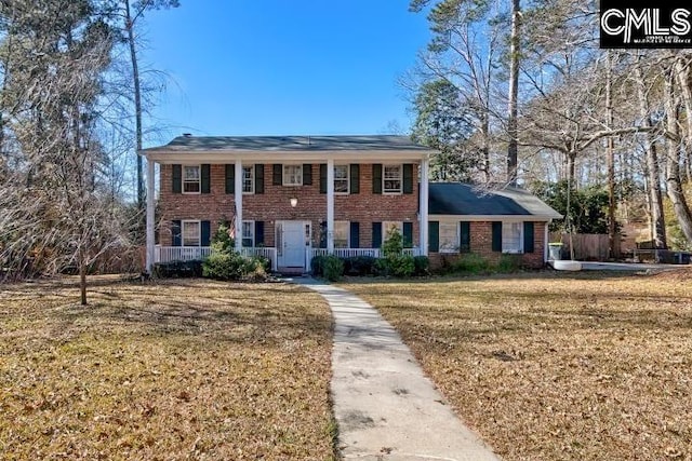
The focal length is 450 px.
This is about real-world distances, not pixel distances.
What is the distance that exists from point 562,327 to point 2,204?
8698 mm

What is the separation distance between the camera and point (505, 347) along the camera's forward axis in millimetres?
6414

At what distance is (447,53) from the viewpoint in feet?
93.7

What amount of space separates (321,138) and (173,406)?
1692 cm

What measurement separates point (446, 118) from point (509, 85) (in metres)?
5.40

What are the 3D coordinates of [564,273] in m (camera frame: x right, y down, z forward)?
(8.58, 1.70, 17.66)

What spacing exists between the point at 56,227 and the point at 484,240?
16.0 meters

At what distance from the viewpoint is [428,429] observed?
3773 millimetres

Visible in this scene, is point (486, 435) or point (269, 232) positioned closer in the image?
point (486, 435)

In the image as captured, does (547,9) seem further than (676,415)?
Yes

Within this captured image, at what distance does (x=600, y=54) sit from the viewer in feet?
38.5

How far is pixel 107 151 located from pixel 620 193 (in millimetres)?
29121

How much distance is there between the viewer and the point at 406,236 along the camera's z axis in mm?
18625

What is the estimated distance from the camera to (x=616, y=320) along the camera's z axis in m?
8.24

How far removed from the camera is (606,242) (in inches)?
953

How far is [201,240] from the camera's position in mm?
18703

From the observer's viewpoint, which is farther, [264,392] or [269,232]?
[269,232]

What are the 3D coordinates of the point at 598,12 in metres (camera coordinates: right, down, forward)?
(6.18, -5.35, 11.02)

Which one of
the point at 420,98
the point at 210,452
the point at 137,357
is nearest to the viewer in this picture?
the point at 210,452

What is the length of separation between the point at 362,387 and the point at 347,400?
43 centimetres

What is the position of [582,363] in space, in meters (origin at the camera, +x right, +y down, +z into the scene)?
(2.94, 1.65, 5.60)

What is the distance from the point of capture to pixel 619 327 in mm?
7602

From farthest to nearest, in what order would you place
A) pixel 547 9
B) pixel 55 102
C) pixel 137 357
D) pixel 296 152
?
pixel 296 152, pixel 547 9, pixel 55 102, pixel 137 357
